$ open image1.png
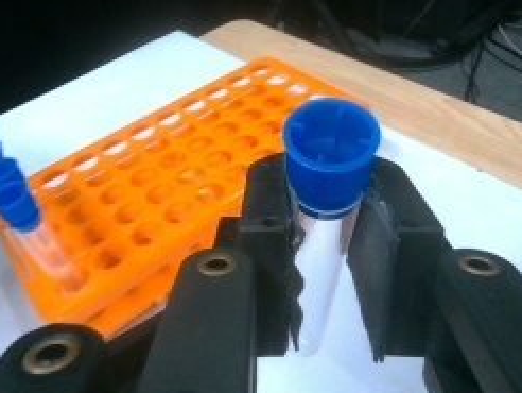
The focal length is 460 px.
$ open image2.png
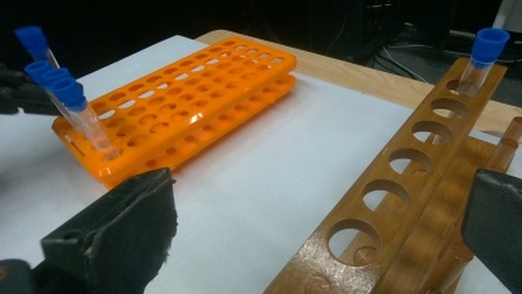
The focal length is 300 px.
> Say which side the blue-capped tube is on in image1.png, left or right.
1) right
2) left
2) left
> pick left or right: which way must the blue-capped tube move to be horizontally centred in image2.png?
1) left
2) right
1) left
